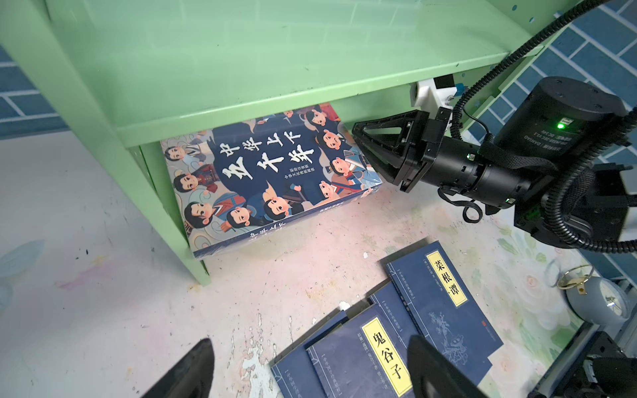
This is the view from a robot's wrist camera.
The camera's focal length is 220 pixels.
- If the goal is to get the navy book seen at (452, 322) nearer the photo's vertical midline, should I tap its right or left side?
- Right
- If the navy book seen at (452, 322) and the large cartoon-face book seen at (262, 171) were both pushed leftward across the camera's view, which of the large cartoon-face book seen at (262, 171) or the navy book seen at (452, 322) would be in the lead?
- The large cartoon-face book
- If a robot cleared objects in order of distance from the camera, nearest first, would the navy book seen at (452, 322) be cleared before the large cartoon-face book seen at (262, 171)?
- No
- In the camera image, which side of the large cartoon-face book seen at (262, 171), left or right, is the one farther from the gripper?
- Left
